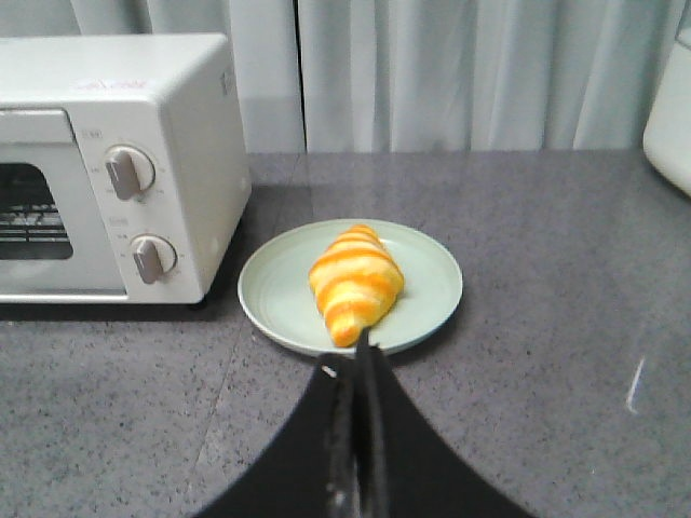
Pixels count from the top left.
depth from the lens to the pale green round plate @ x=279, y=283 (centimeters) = 49.9
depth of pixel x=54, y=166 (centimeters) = 37.8
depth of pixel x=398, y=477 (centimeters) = 6.9
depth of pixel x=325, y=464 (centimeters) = 7.2
